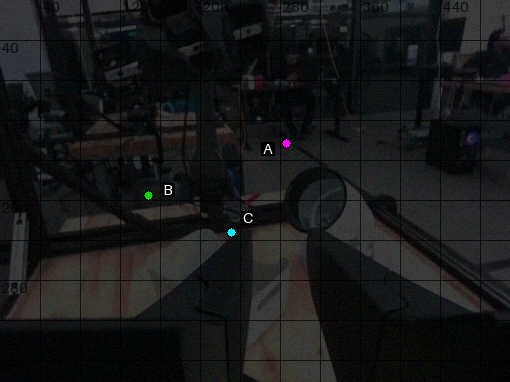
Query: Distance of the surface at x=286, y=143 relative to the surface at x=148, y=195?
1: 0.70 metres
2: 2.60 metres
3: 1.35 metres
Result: 2
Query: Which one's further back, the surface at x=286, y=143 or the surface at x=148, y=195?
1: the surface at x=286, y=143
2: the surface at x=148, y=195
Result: 1
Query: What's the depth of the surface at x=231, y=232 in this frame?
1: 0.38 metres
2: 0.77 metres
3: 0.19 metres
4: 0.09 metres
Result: 2
